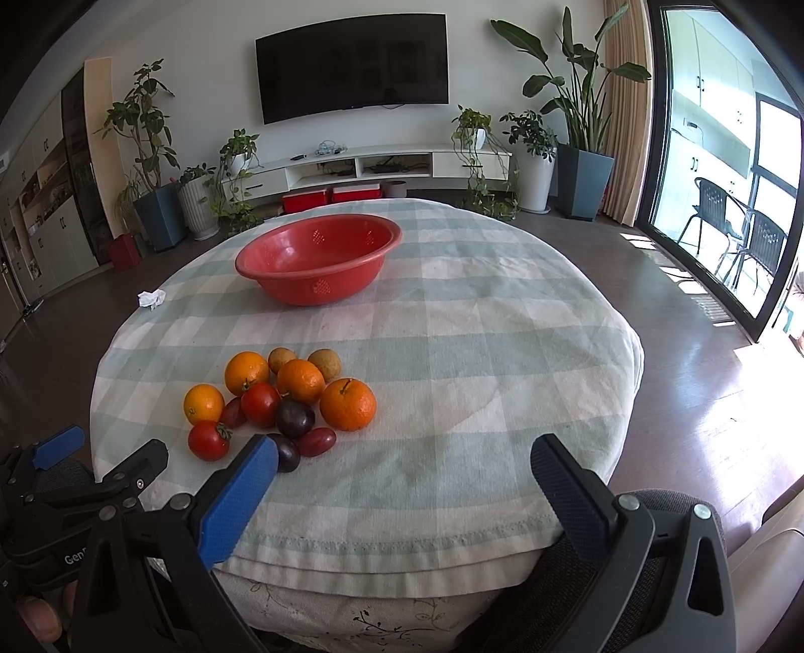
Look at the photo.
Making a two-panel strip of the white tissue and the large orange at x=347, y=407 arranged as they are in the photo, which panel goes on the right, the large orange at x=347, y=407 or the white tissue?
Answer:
the large orange
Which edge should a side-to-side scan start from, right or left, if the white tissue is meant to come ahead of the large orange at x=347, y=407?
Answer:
left
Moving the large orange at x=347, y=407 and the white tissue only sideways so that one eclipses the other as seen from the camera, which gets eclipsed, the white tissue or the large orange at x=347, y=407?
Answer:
the white tissue
